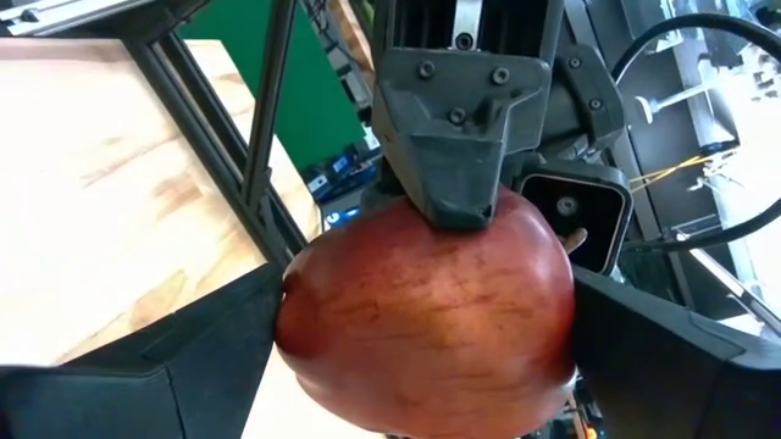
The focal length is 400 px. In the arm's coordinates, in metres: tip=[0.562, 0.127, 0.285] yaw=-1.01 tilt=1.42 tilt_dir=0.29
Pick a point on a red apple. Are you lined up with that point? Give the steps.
Red apple: pixel (424, 323)
Going straight down, the gripper lands: left of the image
Gap right in the image ~ -0.012 m (measured parallel to the ground, though from here the point appears right of the landing spot)
Gap up in the image ~ -0.023 m
Image right, in the arm's axes = (cos(yaw), sin(yaw)) = (cos(-1.01), sin(-1.01)) = (0.532, -0.847)
Image up, in the arm's axes = (-sin(yaw), cos(yaw)) = (0.847, 0.532)
Move = gap right * image right + gap up * image up = -0.012 * (0.532, -0.847) + (-0.023) * (0.847, 0.532) = (-0.026, -0.002) m
Target = tip + move = (0.562, 0.127) + (-0.026, -0.002) = (0.536, 0.125) m
Length of the move = sqrt((-0.026)**2 + (-0.002)**2) = 0.026 m
Lined up (within 0.02 m)? 0.026 >= 0.02, so no
